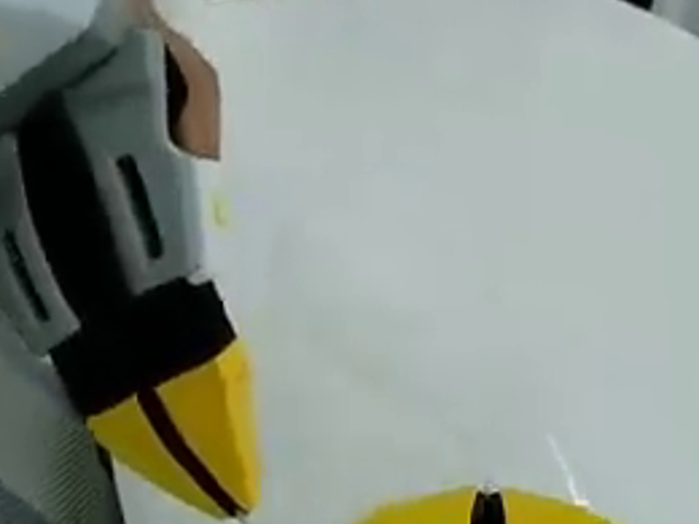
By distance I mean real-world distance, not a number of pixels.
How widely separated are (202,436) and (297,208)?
1.133ft

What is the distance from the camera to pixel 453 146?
575 mm

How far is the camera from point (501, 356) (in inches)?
14.55

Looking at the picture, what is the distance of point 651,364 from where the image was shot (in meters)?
0.359

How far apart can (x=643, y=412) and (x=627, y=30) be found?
97.1 centimetres

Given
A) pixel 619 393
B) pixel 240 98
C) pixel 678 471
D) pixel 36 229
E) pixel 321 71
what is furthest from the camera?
pixel 321 71

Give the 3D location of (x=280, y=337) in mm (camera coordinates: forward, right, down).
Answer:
(378, -47, 50)

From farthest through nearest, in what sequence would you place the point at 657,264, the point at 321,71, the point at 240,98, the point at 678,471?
the point at 321,71 > the point at 240,98 > the point at 657,264 > the point at 678,471

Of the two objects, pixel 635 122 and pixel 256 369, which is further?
pixel 635 122

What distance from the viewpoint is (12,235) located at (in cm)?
14.5

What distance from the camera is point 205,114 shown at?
163mm

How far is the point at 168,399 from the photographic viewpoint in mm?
153

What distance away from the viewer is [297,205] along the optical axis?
489 mm

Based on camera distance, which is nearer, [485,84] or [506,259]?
[506,259]

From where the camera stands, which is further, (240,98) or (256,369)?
(240,98)

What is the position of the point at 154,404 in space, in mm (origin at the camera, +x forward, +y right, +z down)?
(153, -57, 40)

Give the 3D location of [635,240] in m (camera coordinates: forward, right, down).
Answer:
(0.466, 0.255, -0.017)

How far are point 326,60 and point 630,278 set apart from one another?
50.0 cm

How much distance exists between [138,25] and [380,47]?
710 mm

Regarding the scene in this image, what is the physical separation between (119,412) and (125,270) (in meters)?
0.042

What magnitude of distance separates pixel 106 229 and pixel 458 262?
1.086 ft

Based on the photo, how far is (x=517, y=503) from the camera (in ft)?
0.324

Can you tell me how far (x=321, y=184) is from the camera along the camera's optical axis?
514 millimetres
